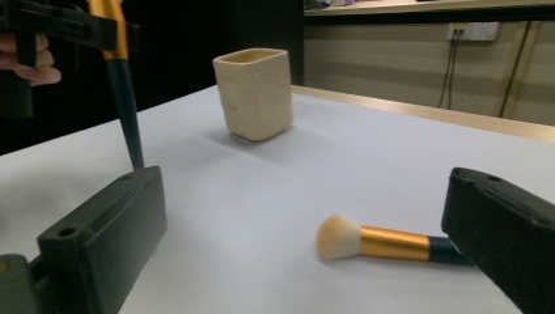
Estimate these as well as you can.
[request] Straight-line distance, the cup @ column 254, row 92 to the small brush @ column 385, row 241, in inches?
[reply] 9in.
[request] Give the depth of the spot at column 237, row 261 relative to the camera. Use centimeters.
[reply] 22cm.
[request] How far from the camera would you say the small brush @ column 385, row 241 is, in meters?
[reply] 0.20m.
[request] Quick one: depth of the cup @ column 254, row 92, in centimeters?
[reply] 35cm.
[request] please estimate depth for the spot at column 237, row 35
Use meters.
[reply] 1.06m.
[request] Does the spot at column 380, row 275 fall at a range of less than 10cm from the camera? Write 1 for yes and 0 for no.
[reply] 0
